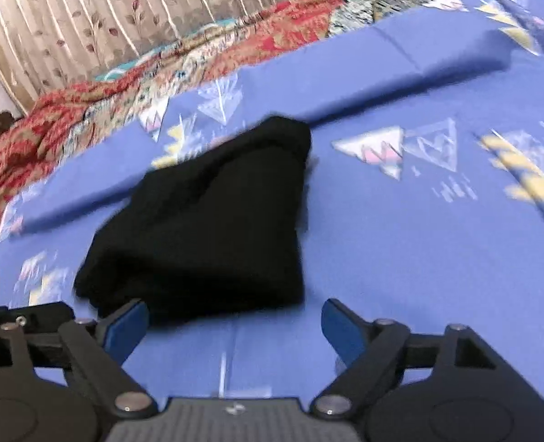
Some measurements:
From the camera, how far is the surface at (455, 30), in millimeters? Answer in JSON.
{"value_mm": 417}
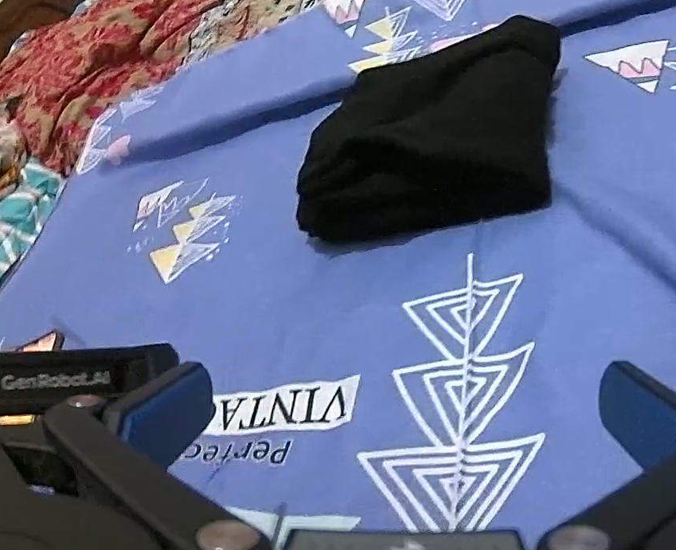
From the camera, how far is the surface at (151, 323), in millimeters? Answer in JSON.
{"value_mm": 509}
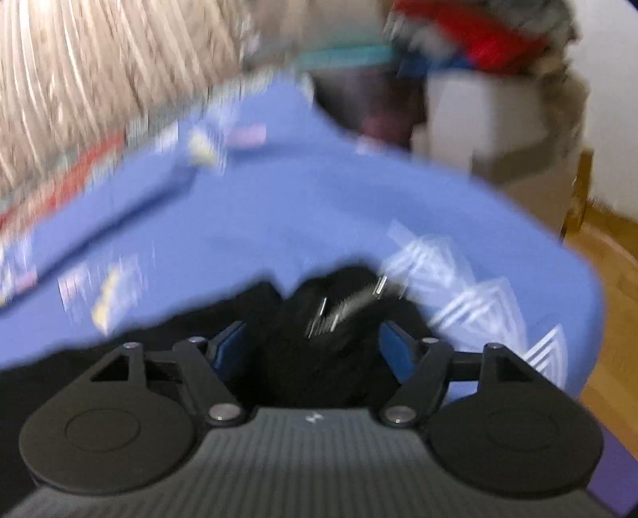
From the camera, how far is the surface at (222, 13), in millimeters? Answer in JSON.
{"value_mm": 894}
